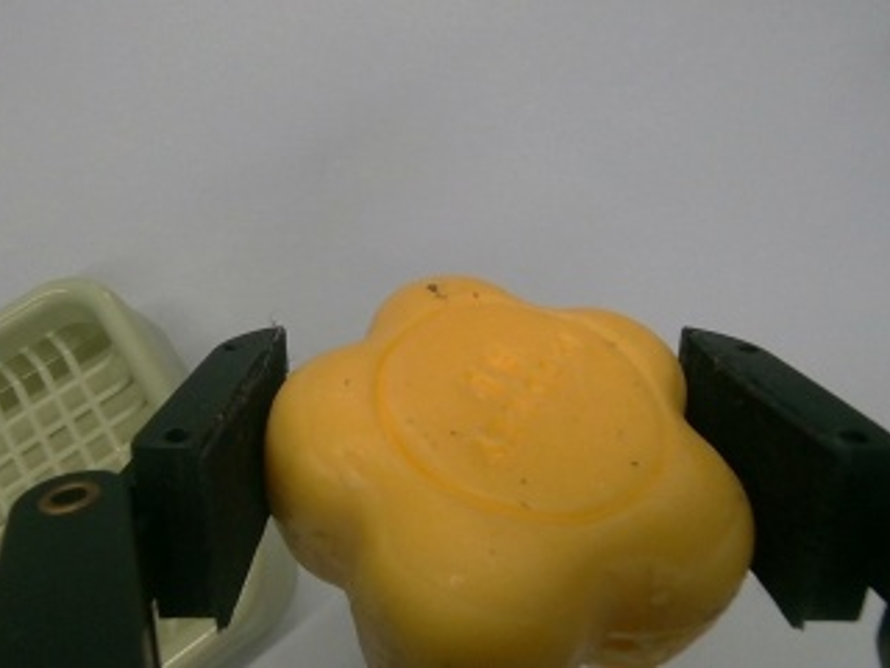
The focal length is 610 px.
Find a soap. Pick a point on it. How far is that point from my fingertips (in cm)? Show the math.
Where the fingertips would meet: at (468, 374), depth: about 11.4 cm
Soap: at (510, 466), depth: about 6.8 cm
Forward = object depth - fingertip depth = 6.8 - 11.4 = -4.6 cm
Right of the fingertips: about 0.1 cm
Down from the fingertips: about 0.7 cm
Total distance = sqrt(forward^2 + right^2 + down^2) = sqrt((-4.6)^2 + 0.1^2 + 0.7^2) = 4.7 cm
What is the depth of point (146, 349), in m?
0.178
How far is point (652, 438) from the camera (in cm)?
7.1
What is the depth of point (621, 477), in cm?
6.8
